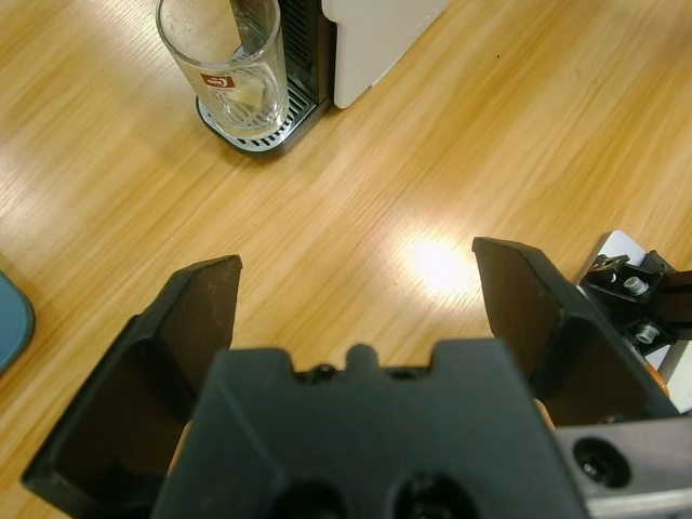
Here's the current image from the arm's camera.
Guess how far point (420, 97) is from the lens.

Roughly 31.5 cm from the viewpoint.

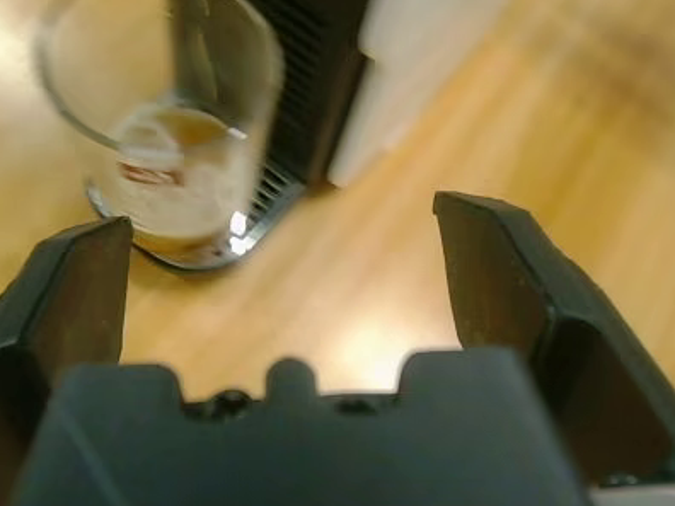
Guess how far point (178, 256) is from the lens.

Roughly 20.8 cm from the viewpoint.

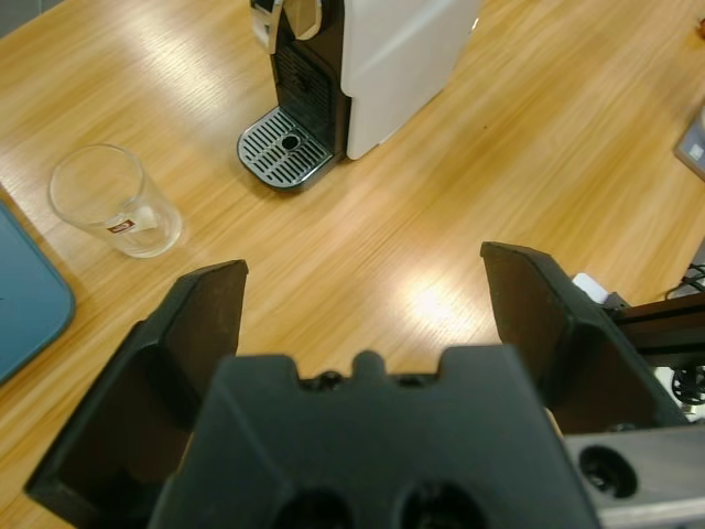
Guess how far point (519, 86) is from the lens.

Roughly 43.7 cm from the viewpoint.

